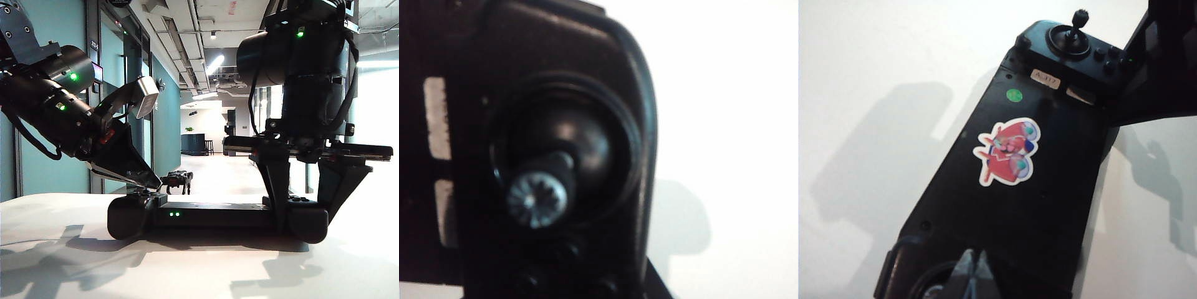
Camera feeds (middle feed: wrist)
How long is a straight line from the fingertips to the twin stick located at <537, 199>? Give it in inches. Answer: 1.9
